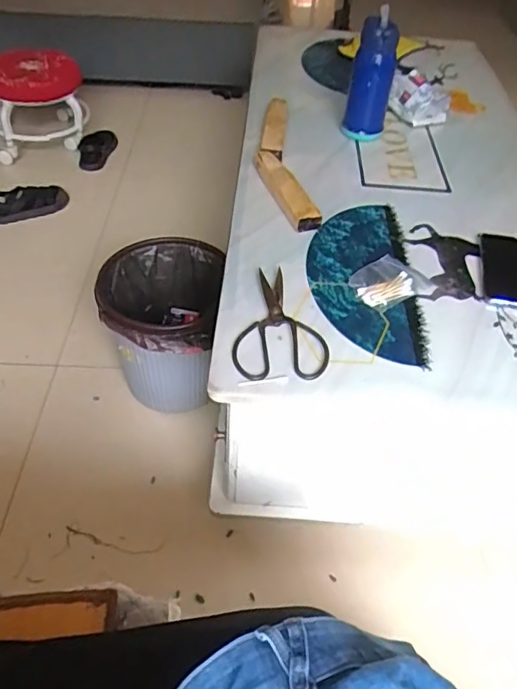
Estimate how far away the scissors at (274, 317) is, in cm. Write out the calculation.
Edge pixels: (259, 268), (259, 381)
Actual size across the line of sight: about 14.5 cm
Size in pixels = 381 - 268 = 113 px
Focal length: about 550 px
Depth = focal length * actual size / size in pixels = 550 * 14.5 / 113 = 70.6 cm
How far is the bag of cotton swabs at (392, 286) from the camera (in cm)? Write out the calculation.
Edge pixels: (348, 283), (436, 287)
Actual size across the line of sight: about 12.3 cm
Size in pixels = sqrt((436 - 348)^2 + (287 - 283)^2) = 88 px
Depth = focal length * actual size / size in pixels = 550 * 12.3 / 88 = 76.9 cm
